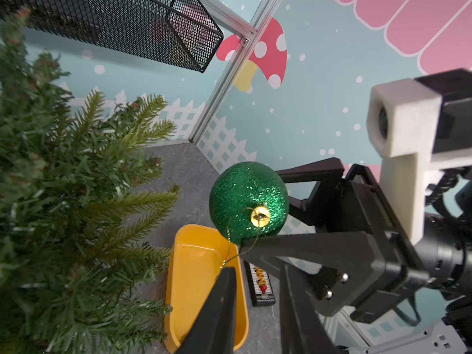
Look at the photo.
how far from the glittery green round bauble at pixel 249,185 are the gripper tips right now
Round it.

The gap between the jaw tips and the glittery green round bauble at pixel 249,185 is about 6 cm.

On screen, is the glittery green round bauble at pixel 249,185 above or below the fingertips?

In the photo, the glittery green round bauble at pixel 249,185 is above the fingertips.

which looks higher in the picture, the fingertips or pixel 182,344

The fingertips are higher in the picture.

